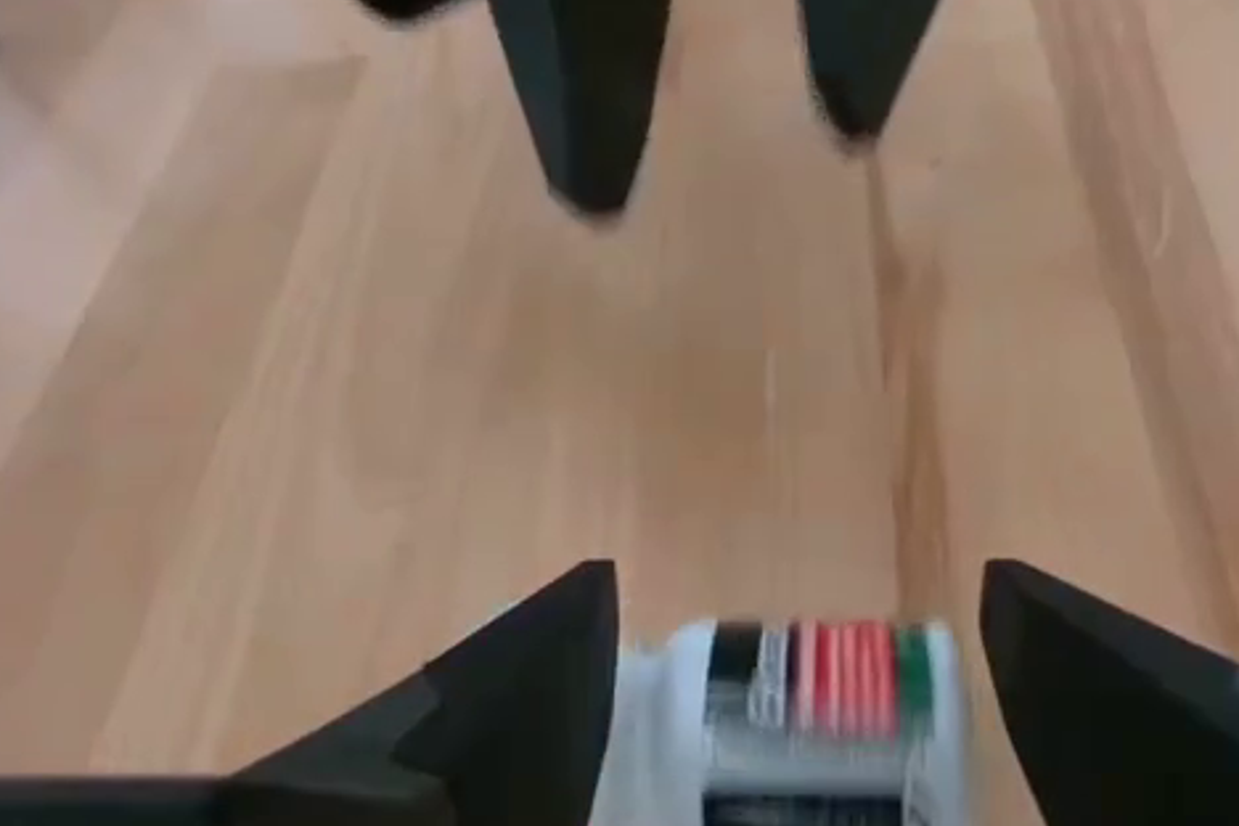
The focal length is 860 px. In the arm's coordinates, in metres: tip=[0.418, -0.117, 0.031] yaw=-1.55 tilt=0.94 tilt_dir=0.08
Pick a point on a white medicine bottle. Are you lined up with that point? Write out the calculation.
White medicine bottle: at (806, 745)
Going straight down, the gripper lands at: (807, 623)
Error right in the image ~ -0.001 m
Error up in the image ~ -0.016 m
Image right, in the arm's axes = (cos(yaw), sin(yaw)) = (cos(-1.55), sin(-1.55)) = (0.021, -1.000)
Image up, in the arm's axes = (-sin(yaw), cos(yaw)) = (1.000, 0.021)
Move = error right * image right + error up * image up = -0.001 * (0.021, -1.000) + (-0.016) * (1.000, 0.021) = (-0.016, 0.001) m
New position = tip + move = (0.418, -0.117) + (-0.016, 0.001) = (0.402, -0.116) m
Length of the move = sqrt((-0.016)**2 + 0.001**2) = 0.016 m
Lined up (within 0.02 m)? 0.016 < 0.02, so yes
